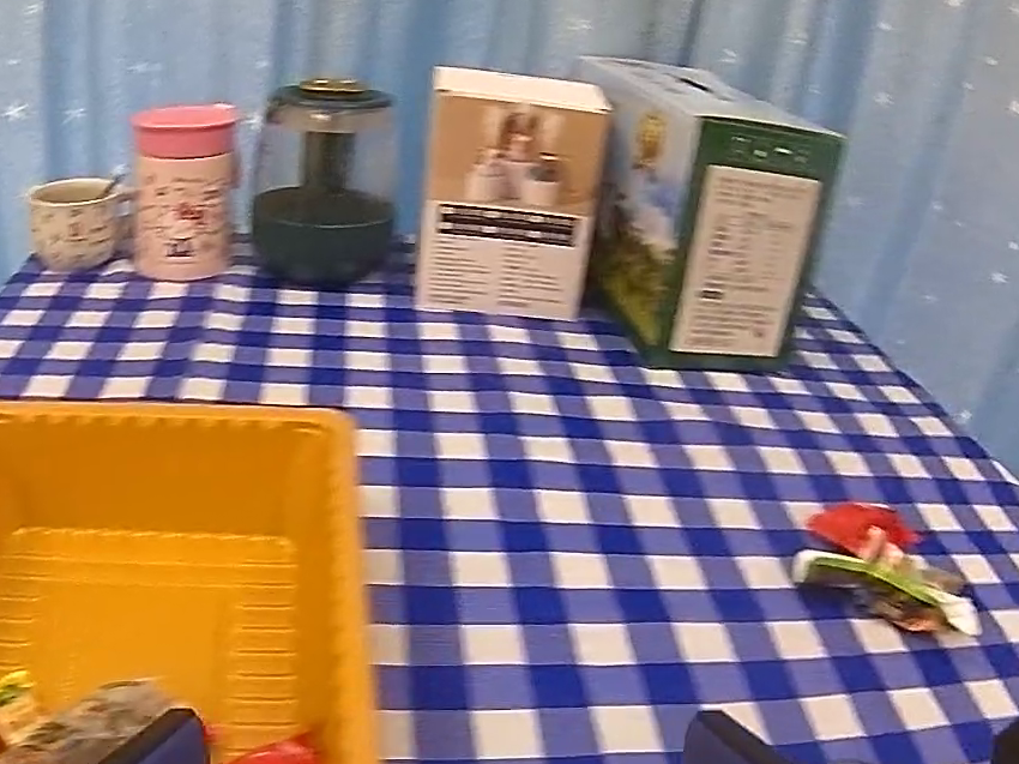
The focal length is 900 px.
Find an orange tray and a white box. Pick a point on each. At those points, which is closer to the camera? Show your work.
Orange tray: at (348, 589), depth: about 35.4 cm
White box: at (508, 192), depth: about 66.0 cm
Compare the depths: 35.4 < 66.0
Closer: orange tray
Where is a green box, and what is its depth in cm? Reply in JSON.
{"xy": [725, 226], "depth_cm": 60.5}
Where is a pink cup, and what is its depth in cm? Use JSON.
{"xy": [185, 192], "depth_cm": 68.0}
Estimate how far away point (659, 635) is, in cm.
44.3
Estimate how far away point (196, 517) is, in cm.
45.6
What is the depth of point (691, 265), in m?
0.622
